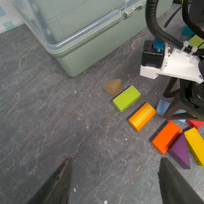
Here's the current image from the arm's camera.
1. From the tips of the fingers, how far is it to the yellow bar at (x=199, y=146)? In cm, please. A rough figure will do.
23
